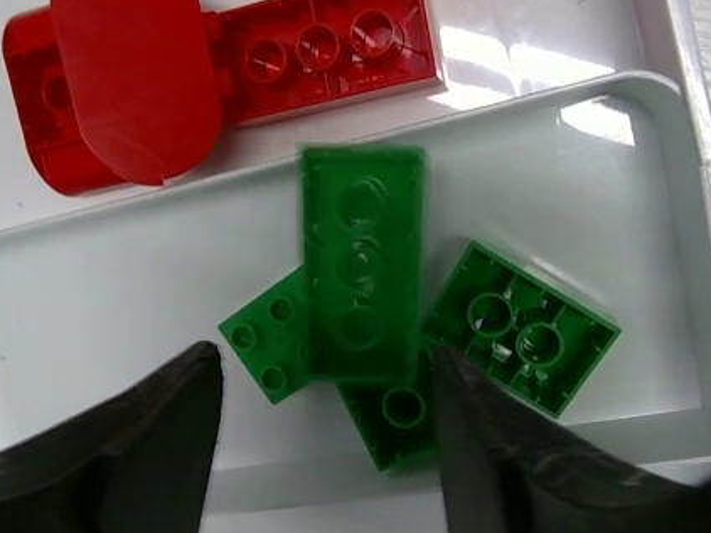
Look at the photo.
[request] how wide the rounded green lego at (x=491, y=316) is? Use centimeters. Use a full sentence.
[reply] A gripper closing on the rounded green lego at (x=491, y=316) needs an opening of about 1.3 cm.
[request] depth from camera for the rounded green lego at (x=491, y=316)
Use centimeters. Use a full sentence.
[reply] The rounded green lego at (x=491, y=316) is at a depth of 19.0 cm.
